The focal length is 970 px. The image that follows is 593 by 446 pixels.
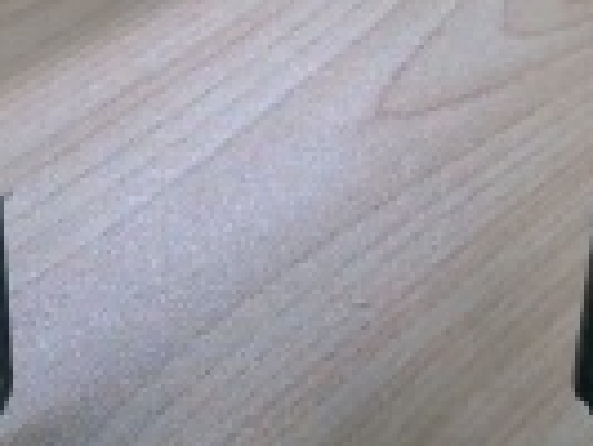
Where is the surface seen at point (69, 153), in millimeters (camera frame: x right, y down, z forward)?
(-32, -10, 134)

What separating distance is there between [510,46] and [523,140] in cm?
2.0

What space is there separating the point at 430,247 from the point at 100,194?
0.151 ft

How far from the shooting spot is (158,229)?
130 millimetres

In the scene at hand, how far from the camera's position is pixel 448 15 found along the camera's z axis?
0.163m

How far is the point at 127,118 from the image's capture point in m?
0.139

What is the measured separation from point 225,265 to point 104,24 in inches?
1.82

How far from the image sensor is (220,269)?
0.128 meters

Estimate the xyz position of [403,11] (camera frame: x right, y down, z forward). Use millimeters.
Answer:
(17, -35, 162)

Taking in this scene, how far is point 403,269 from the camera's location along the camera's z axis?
134 millimetres

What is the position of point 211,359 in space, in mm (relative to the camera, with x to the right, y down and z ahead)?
(-11, 17, 121)

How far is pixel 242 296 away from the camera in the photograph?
12.7 cm

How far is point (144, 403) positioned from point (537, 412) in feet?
0.162

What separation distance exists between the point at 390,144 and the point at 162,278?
0.041 metres

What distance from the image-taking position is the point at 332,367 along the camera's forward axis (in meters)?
0.123

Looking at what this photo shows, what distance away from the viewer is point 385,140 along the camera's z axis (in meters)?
0.146

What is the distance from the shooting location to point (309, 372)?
0.402ft

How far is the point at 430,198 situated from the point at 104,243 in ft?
0.154
